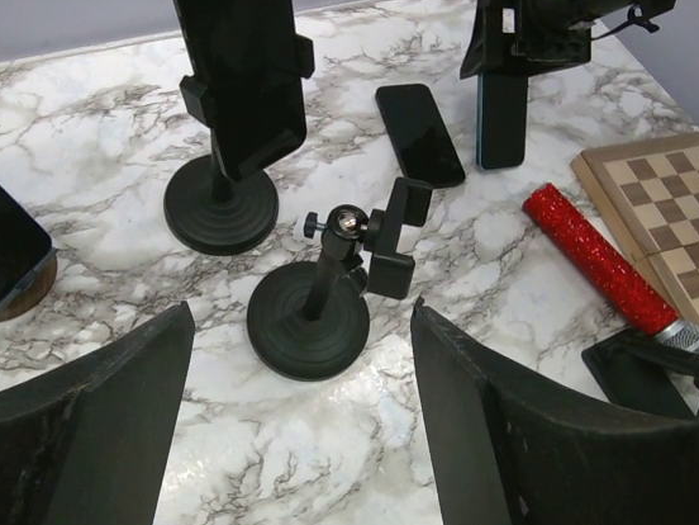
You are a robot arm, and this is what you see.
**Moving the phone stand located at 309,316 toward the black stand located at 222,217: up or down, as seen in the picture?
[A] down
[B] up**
[B] up

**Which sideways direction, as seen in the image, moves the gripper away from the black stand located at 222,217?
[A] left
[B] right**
[B] right

